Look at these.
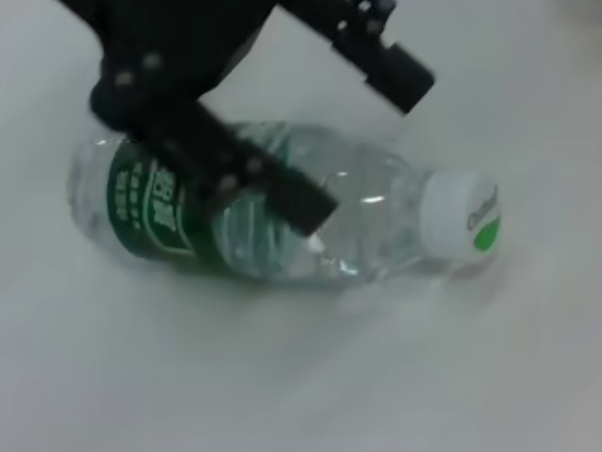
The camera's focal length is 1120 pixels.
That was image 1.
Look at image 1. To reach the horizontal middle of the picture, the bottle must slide left.
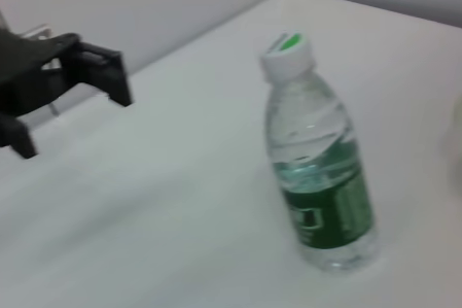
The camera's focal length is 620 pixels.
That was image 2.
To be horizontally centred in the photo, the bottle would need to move left.
